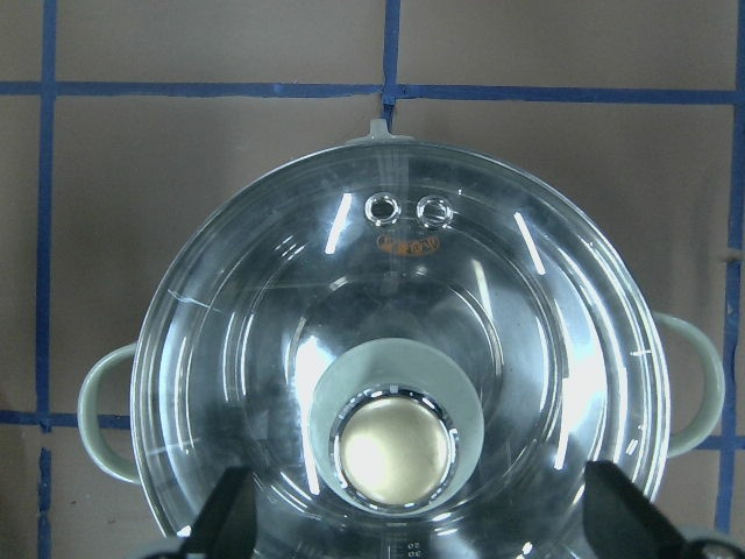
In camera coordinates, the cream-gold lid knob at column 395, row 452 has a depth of 183 mm.
